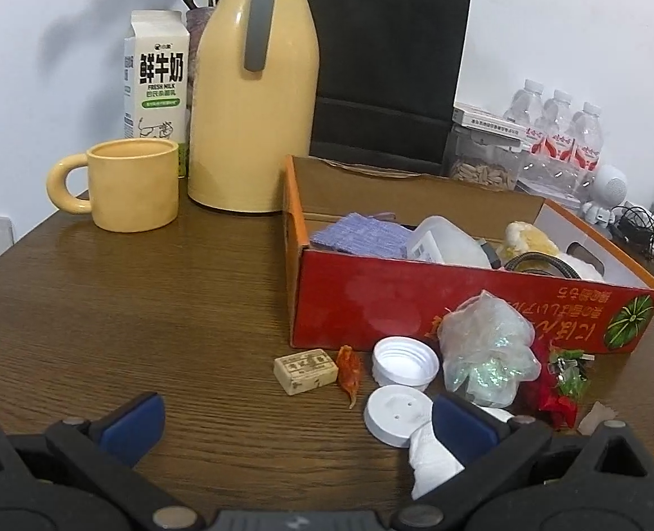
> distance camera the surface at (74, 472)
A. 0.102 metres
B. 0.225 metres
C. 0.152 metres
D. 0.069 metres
D
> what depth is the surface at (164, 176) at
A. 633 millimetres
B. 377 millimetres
B
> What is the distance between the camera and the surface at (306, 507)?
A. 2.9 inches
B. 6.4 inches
B
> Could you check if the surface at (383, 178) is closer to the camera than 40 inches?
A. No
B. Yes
B
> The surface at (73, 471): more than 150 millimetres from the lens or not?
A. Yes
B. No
B
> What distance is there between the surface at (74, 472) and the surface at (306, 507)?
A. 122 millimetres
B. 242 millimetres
A
